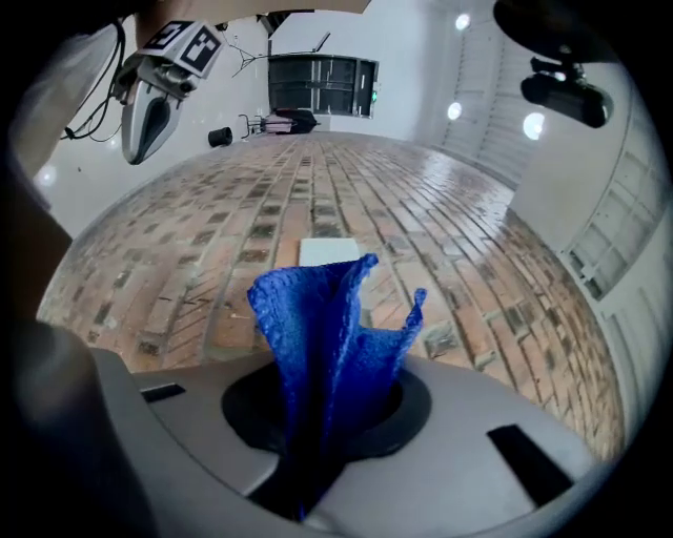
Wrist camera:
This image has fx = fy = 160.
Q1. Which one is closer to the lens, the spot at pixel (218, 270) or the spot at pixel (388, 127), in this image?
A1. The spot at pixel (218, 270).

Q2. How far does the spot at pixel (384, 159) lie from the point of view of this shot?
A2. Approx. 82.3 cm.

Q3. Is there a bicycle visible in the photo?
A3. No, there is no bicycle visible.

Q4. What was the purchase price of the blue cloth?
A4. The photo cannot tell.

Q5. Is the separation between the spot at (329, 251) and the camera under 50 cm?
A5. Yes.

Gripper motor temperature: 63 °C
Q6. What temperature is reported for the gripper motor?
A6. It is 63 °C.

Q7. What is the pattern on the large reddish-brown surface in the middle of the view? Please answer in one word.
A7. Brick

